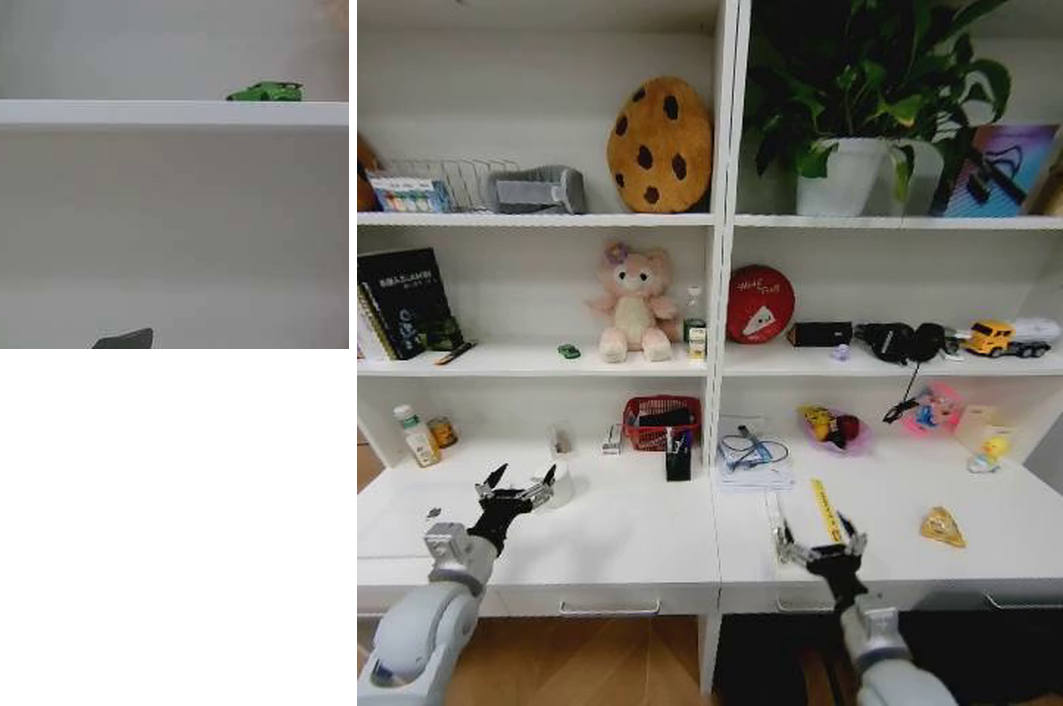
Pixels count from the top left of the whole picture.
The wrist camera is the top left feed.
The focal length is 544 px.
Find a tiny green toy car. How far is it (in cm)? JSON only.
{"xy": [264, 90], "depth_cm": 48.9}
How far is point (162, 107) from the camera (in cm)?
42.5
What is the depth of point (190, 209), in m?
0.674
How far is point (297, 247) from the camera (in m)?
0.683
